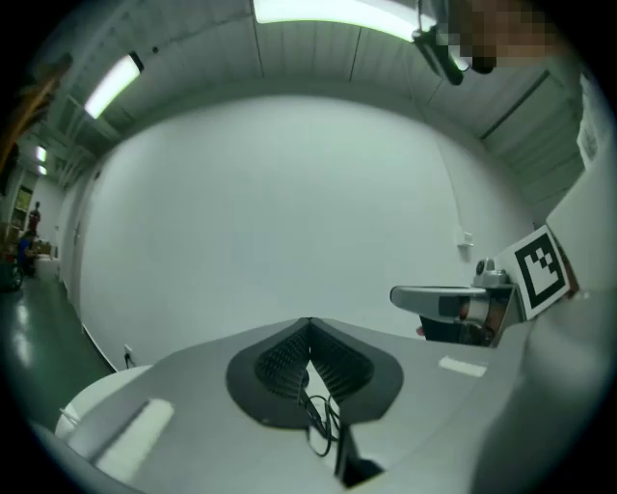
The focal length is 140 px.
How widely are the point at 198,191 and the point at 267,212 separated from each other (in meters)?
0.393

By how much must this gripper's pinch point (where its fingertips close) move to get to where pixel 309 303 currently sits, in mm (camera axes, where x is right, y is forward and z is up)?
(-1, 371, -145)

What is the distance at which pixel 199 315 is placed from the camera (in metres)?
0.471

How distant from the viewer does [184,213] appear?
1.825 feet

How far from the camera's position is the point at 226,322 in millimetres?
466

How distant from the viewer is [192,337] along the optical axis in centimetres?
45.1

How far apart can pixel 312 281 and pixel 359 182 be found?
0.450 m

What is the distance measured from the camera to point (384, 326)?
1.487 ft

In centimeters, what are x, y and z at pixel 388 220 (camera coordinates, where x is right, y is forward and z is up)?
(32.7, 54.4, 10.5)

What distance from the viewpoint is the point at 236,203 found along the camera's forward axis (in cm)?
55.8

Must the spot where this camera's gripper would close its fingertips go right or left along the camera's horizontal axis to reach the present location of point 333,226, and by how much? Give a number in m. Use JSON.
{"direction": "right", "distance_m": 0.086}

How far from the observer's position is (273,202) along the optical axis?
55.6cm

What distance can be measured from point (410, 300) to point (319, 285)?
0.367 metres

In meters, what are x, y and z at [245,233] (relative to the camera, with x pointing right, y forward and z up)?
(-0.242, 0.533, 0.047)

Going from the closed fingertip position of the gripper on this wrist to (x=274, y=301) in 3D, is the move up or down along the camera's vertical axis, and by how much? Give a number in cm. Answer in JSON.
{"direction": "down", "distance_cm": 14.1}

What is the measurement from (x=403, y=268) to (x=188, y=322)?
908 millimetres

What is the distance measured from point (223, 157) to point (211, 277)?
583 mm

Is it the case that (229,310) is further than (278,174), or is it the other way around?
(278,174)

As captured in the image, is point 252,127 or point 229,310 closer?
point 229,310

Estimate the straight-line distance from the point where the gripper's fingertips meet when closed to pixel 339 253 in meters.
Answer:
0.422

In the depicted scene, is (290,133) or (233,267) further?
(290,133)

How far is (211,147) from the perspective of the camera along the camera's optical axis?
2.051 ft

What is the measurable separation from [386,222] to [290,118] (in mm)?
751

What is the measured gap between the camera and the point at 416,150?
0.626 metres

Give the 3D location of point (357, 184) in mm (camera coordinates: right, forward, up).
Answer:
(209, 572, 261)
